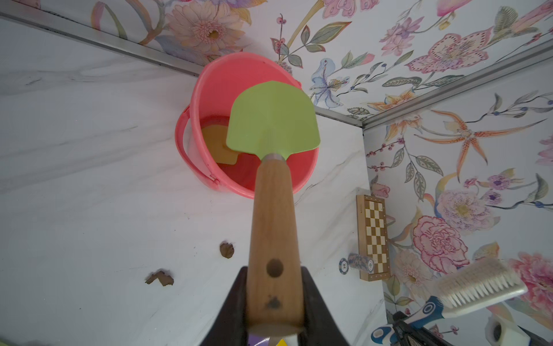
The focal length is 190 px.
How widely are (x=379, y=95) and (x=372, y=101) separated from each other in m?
0.04

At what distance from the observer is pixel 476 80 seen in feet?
1.75

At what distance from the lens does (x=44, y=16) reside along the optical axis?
1.037 feet

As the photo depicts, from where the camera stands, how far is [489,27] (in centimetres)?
40.5

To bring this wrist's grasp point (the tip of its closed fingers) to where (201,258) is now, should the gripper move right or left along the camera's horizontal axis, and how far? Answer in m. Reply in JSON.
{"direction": "left", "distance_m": 0.136}

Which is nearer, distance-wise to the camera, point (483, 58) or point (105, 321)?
point (105, 321)

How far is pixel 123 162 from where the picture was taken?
32.7cm

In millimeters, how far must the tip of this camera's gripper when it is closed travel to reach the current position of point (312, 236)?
455

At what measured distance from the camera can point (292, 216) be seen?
92 millimetres

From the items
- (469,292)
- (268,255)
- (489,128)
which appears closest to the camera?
(268,255)

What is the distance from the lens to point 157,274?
323 millimetres

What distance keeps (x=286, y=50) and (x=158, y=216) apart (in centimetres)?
42.1

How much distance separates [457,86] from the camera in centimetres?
56.6

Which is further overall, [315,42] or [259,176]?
[315,42]

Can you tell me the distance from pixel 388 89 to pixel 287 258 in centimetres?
69.5

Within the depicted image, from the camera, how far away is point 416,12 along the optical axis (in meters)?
0.37

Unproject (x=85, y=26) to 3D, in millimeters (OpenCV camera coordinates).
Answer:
(-337, -237, 345)

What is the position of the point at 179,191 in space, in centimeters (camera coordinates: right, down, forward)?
(-17.7, 4.0, 36.5)

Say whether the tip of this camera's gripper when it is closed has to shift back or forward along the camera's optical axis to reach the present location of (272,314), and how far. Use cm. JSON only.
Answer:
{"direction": "back", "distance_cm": 3.0}

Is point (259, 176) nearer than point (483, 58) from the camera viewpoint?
Yes

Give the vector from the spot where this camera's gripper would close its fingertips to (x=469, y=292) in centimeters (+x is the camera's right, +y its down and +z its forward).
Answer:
(23.2, 8.8, 13.5)

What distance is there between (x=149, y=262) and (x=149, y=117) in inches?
9.38

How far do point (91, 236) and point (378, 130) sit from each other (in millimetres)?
872

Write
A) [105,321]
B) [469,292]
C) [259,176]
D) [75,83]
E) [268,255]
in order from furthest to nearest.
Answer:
1. [75,83]
2. [105,321]
3. [469,292]
4. [259,176]
5. [268,255]

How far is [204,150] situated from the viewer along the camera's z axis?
21.9 centimetres

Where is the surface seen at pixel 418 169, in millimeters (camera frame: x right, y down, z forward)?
(487, 2, 651)

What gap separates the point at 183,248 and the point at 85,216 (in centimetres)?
14.9
